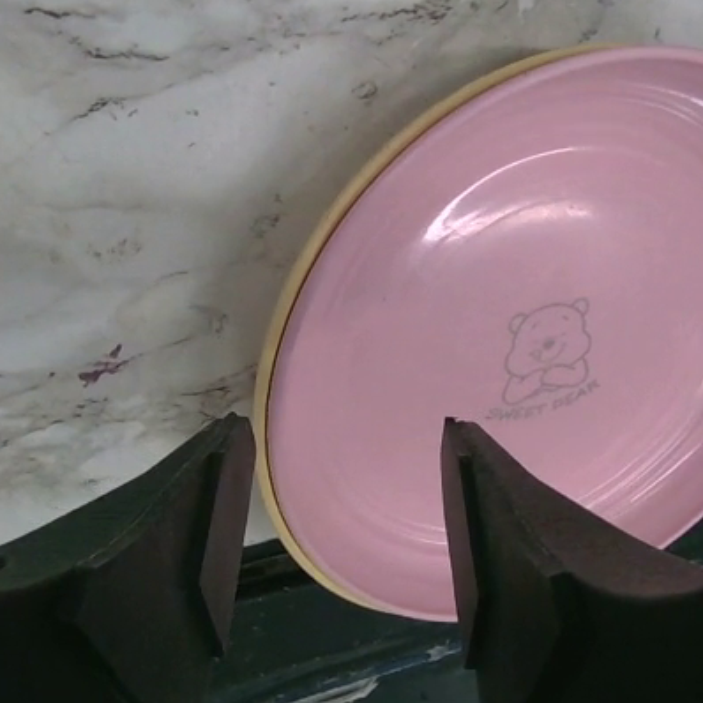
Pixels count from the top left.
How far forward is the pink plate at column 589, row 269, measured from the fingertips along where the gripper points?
~83 mm
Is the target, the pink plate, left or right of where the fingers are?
right
